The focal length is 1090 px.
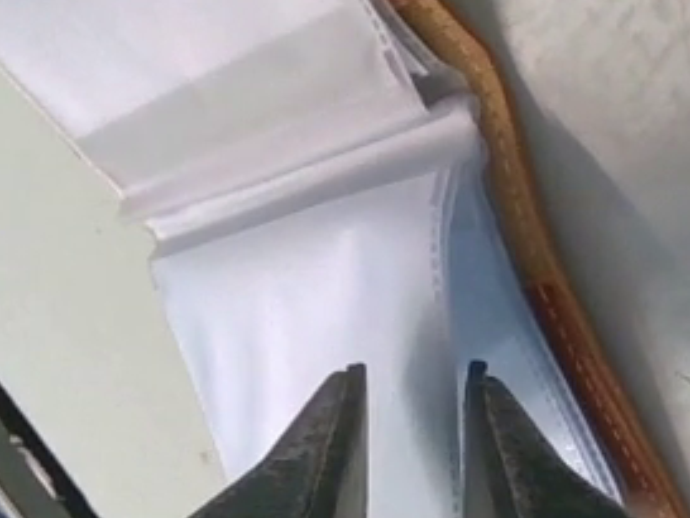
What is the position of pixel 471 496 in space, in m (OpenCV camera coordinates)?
(0.016, 0.029, 0.132)

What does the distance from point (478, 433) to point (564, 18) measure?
0.053 metres

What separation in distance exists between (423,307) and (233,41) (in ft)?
0.158

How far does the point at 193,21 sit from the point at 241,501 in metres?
0.088

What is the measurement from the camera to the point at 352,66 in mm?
153

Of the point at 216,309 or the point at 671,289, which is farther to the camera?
the point at 216,309

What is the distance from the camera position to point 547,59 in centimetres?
14.1

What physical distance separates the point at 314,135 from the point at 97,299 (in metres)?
0.119

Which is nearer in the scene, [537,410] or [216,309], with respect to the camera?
[537,410]

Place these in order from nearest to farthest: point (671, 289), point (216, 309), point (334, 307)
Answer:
point (671, 289) → point (334, 307) → point (216, 309)

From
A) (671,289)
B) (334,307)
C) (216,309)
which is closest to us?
(671,289)

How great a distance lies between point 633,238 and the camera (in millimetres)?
143

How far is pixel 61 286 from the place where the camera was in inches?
11.14

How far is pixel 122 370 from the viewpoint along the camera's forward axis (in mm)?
278

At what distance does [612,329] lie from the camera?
153mm

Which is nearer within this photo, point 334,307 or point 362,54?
point 362,54

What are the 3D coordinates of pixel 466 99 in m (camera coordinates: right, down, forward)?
(0.017, -0.021, 0.147)

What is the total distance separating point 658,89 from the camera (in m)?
0.131

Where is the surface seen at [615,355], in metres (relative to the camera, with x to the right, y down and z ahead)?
(0.039, 0.014, 0.155)

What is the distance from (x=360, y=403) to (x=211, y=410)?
8.9 centimetres

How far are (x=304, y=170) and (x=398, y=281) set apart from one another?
28 mm

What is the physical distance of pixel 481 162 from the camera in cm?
14.9

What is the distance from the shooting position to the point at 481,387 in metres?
0.135
